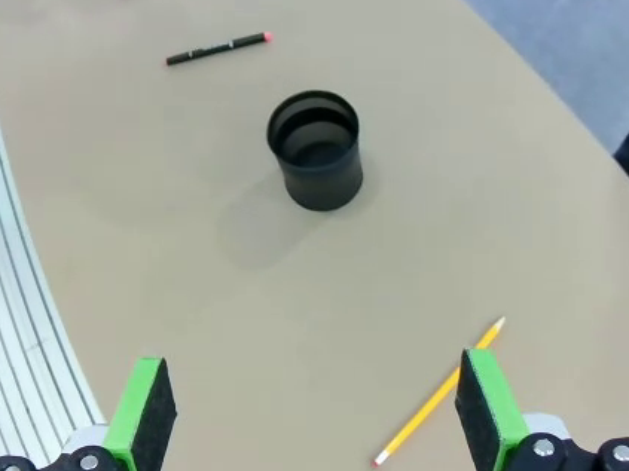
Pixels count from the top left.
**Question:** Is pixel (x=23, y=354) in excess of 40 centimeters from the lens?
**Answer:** Yep

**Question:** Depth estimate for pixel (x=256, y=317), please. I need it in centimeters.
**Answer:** 52.1 centimeters

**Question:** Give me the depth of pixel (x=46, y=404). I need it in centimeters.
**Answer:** 64.7 centimeters

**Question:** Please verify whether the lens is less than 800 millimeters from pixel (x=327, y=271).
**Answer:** Yep

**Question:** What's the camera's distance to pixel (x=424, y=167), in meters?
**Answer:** 0.554 meters

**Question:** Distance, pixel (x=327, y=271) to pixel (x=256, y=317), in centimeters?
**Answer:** 8.3 centimeters

